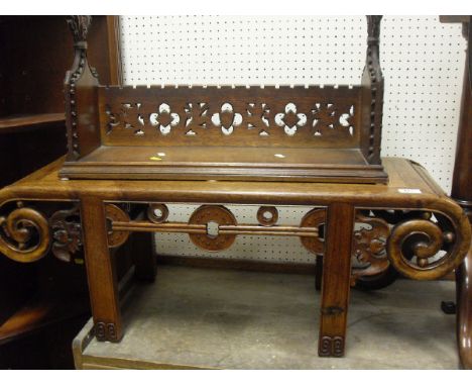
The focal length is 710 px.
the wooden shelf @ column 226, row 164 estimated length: 0.78 m
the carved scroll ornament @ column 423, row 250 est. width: 0.17 m
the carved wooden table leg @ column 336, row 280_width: 0.06 m
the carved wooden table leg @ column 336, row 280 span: 0.36 m
